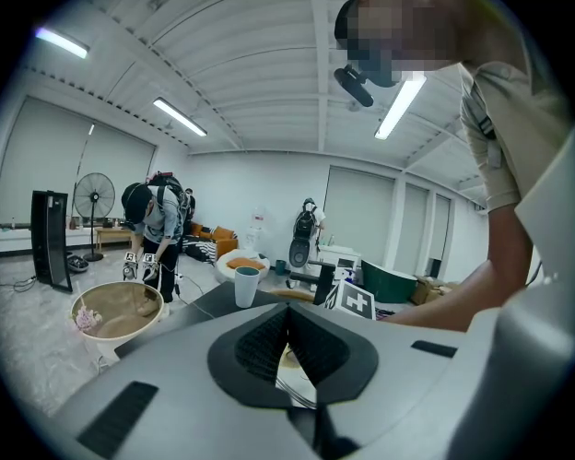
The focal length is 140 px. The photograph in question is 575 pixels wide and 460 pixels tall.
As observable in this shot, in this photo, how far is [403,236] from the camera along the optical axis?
265.1 centimetres

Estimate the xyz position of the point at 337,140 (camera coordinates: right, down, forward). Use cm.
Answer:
(100.9, -180.3, 244.4)

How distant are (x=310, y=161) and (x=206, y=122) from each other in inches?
95.24

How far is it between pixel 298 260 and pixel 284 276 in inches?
36.18

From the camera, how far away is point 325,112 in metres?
1.61

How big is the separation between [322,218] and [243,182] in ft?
7.06

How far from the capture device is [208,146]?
3259 millimetres

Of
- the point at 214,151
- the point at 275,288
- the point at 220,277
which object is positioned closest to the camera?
the point at 220,277

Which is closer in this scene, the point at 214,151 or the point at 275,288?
the point at 275,288

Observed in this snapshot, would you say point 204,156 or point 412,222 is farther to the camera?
point 204,156

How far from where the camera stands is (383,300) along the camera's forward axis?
210.4 centimetres

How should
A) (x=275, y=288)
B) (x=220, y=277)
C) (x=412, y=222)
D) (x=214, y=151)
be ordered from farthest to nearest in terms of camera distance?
(x=214, y=151), (x=412, y=222), (x=275, y=288), (x=220, y=277)

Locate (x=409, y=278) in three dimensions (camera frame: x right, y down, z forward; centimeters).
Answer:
(227.5, 89.7, 202.0)

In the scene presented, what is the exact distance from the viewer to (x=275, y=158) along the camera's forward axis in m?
3.08

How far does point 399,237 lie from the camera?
2.54m

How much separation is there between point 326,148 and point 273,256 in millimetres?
2630

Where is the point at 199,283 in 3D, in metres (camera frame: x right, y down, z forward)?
(-1.343, 0.814, 1.831)

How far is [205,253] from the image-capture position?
2.65 m

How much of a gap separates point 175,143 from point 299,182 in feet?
12.16

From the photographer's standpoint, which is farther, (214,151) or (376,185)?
(214,151)

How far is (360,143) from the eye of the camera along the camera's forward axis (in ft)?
7.64

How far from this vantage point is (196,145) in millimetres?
3307

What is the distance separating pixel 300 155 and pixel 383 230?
2533mm
